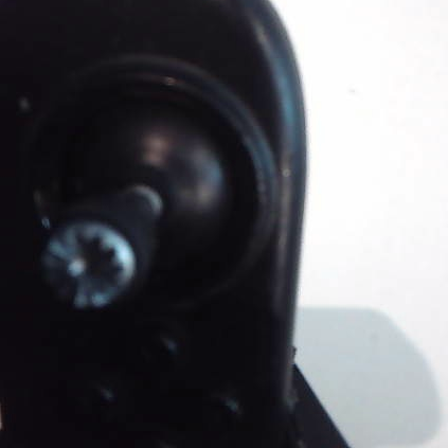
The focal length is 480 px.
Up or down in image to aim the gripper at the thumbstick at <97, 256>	up
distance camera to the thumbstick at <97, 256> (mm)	51
